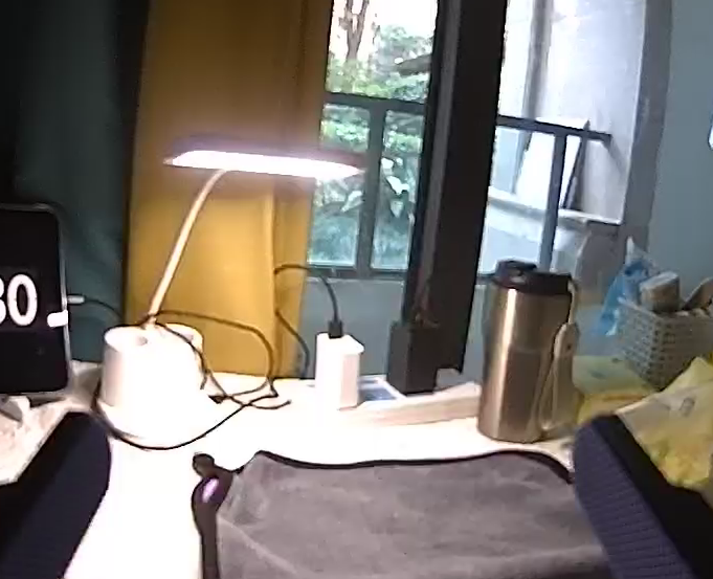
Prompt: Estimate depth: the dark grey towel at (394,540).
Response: 0.407 m

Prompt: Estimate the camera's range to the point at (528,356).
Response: 0.566 m

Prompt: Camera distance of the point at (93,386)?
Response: 0.578 m

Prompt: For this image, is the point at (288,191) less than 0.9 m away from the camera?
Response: yes

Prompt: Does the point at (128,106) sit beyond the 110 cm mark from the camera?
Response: no

